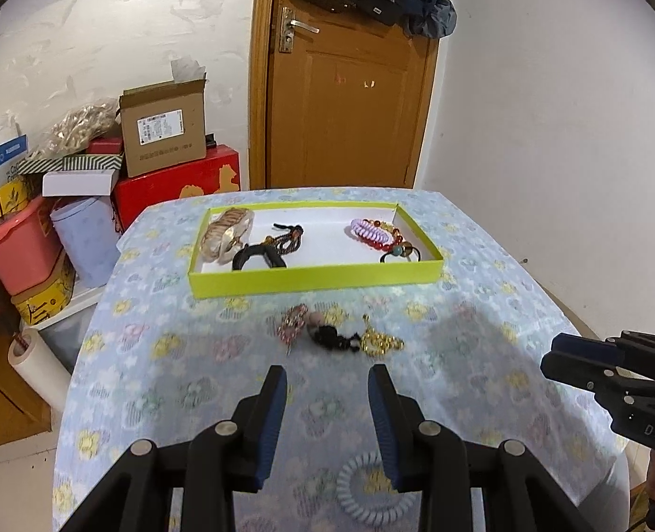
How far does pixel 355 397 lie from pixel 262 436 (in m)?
0.149

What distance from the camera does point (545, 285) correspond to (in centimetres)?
106.3

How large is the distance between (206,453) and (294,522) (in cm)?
12.5

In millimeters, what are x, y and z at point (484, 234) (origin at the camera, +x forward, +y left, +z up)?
(459, -277, 62)

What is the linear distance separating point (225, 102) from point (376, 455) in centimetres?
103.9

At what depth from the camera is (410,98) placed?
119.5 cm

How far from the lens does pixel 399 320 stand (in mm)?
276

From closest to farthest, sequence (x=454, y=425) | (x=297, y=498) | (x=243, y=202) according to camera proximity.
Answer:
(x=297, y=498) < (x=454, y=425) < (x=243, y=202)

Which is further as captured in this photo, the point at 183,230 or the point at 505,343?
the point at 183,230

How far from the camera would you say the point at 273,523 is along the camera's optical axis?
4.79 inches

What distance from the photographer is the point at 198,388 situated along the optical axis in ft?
0.643

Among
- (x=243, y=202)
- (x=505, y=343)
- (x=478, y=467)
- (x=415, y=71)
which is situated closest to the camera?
(x=478, y=467)

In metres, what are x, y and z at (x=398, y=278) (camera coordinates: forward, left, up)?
(0.312, -0.077, -0.012)

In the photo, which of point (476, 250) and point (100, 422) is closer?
point (100, 422)

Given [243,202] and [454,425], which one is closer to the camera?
[454,425]

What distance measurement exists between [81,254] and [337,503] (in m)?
0.821

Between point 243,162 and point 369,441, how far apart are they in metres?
1.028

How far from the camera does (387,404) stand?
0.086m

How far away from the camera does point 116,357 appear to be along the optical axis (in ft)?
0.672

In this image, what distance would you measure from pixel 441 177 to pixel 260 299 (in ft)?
4.760

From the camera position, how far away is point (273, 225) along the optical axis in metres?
0.383

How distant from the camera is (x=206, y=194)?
2.715ft

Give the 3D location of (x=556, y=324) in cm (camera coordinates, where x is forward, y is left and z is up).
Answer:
(28.7, -30.0, -6.6)
